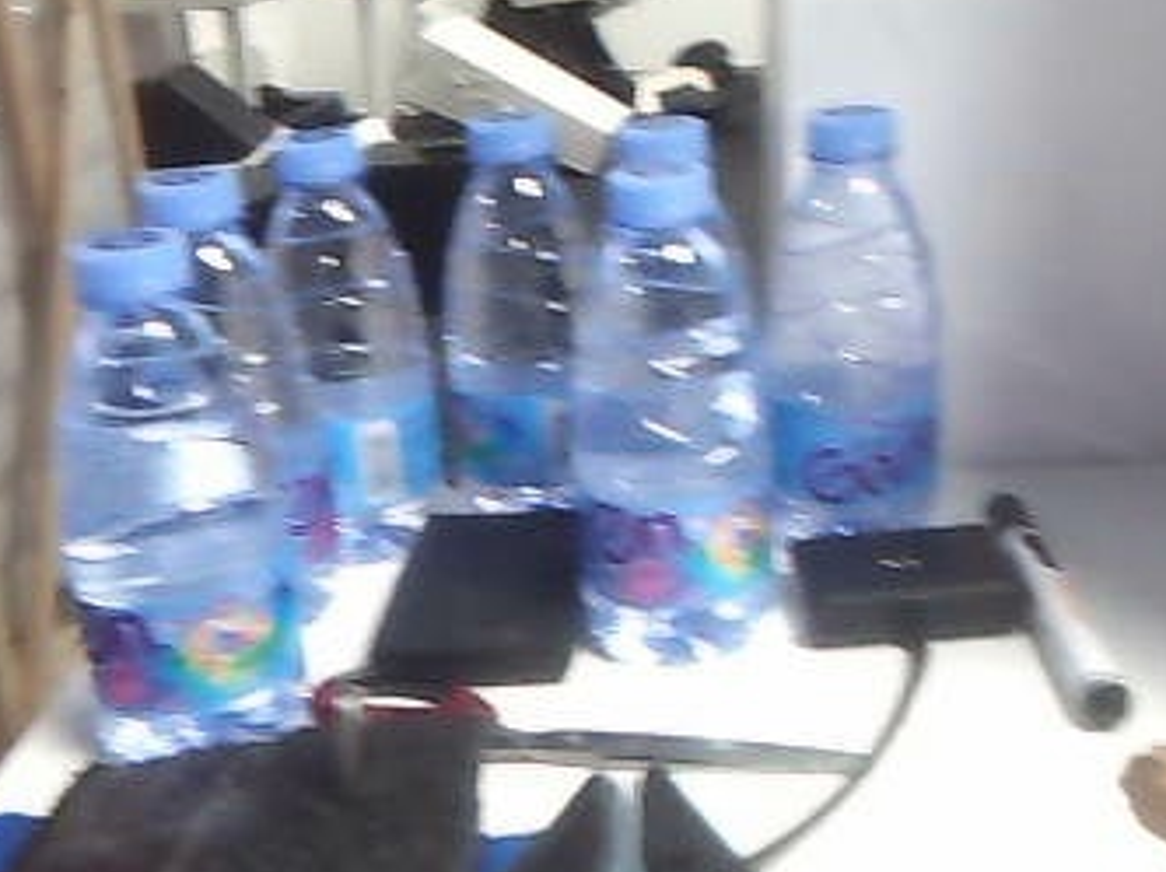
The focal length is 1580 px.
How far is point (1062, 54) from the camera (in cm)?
58.9
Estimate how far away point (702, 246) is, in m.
0.50
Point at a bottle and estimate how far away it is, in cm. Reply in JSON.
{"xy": [674, 457], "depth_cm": 50.9}
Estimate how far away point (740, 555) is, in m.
0.53
